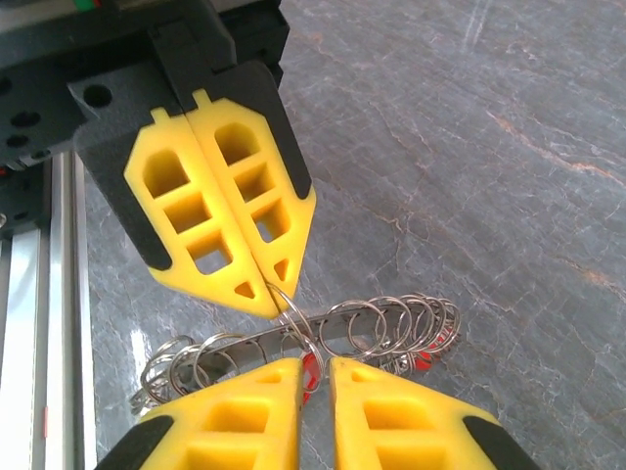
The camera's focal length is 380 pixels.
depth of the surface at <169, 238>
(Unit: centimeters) Somewhere near 9.8 cm.
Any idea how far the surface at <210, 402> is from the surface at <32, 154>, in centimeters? That's roughly 9.5 cm.
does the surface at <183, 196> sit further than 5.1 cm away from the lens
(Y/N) Y
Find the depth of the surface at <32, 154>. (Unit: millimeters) 112 mm from the camera.
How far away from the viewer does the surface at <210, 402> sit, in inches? That's 2.7 in.
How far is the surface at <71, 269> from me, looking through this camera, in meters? About 0.299 m from the camera.
